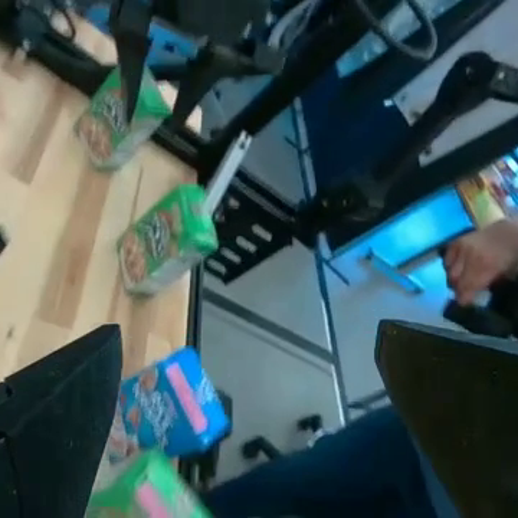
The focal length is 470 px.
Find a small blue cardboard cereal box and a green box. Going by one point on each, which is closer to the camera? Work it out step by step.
Small blue cardboard cereal box: pixel (174, 417), depth ≈ 36.8 cm
Green box: pixel (110, 135), depth ≈ 58.5 cm
Comparison: 36.8 < 58.5
Answer: small blue cardboard cereal box
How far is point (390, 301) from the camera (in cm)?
350.4
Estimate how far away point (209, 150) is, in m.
0.766
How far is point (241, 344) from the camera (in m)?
2.060
